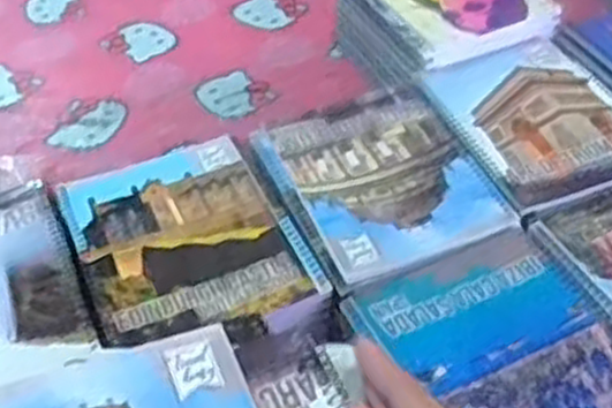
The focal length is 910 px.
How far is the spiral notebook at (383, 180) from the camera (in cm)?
73.9
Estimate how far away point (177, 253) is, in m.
0.684
